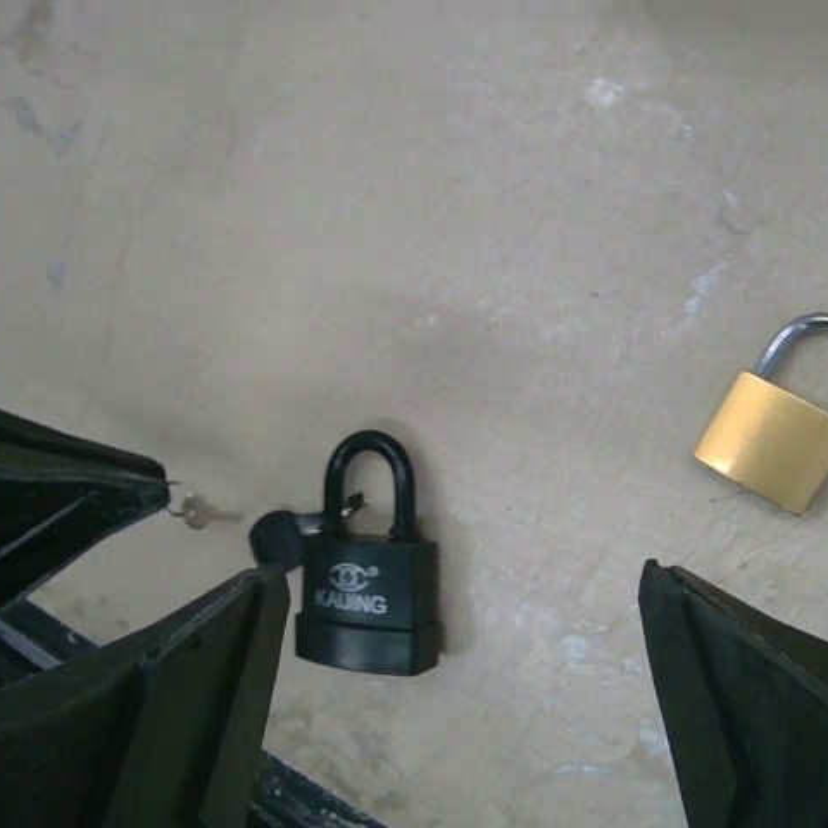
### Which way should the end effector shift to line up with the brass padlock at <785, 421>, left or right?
right

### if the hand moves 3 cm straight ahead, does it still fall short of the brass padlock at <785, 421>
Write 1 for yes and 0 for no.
1

